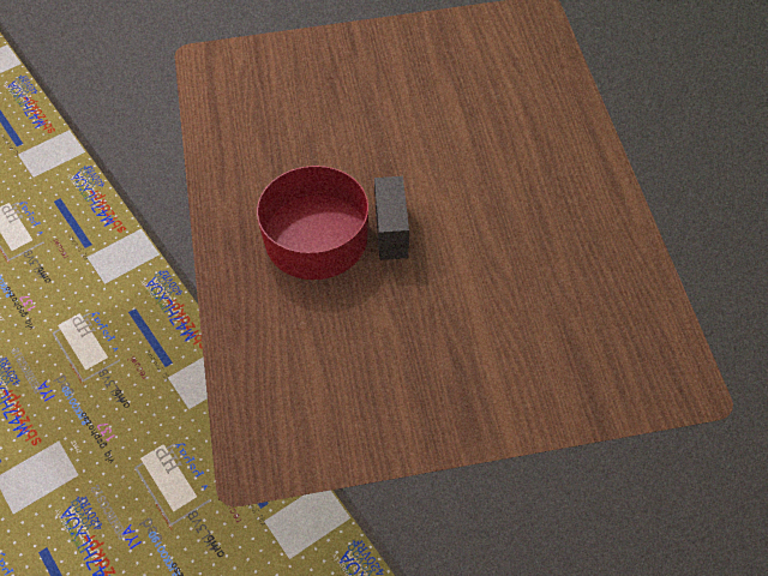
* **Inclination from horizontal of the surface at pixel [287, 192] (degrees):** 87
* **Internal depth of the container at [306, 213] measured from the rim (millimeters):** 37
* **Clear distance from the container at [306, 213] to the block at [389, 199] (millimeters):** 7
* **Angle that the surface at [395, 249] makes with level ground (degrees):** 90
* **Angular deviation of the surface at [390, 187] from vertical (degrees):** 90
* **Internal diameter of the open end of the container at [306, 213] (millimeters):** 95
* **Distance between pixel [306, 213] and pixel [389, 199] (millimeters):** 85
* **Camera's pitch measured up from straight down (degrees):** 34
